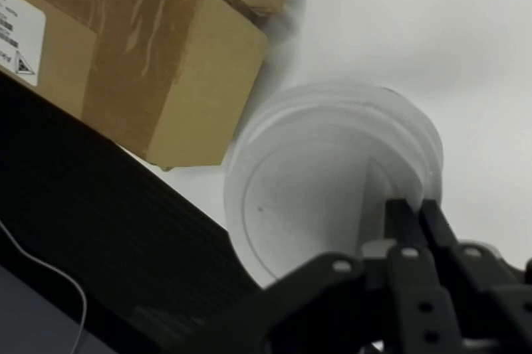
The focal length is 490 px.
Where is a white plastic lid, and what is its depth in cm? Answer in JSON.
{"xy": [336, 151], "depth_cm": 16.4}
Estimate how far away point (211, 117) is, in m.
0.274
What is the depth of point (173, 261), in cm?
137.4
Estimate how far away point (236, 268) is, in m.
1.341
